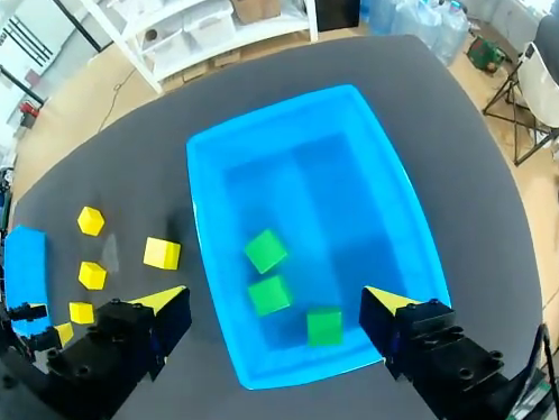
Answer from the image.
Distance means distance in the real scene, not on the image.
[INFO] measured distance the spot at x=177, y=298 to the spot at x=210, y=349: 0.18 metres
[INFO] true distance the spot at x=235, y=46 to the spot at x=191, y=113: 1.23 metres
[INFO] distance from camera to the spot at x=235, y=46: 1.19 metres
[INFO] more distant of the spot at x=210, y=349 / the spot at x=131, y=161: The spot at x=131, y=161
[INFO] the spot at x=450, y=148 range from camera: 0.23 metres
